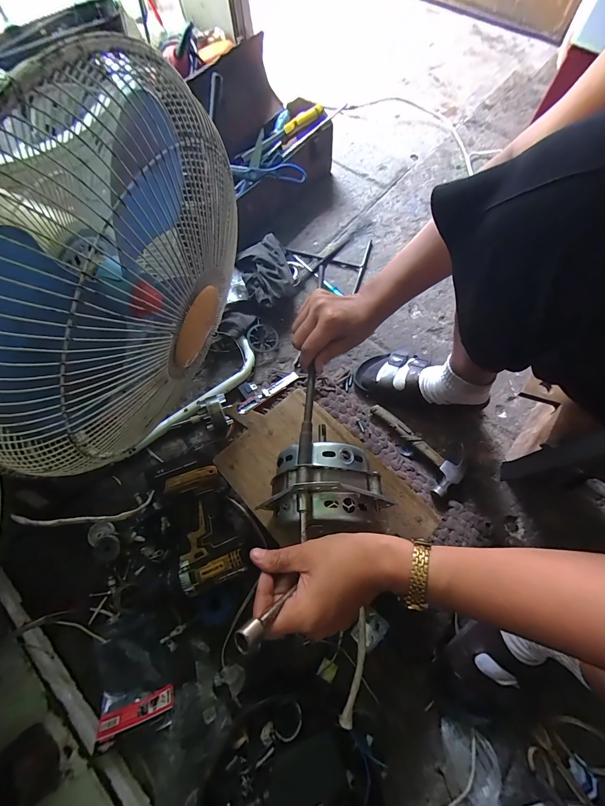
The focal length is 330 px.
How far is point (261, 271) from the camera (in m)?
0.71
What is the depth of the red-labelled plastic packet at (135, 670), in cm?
49.8
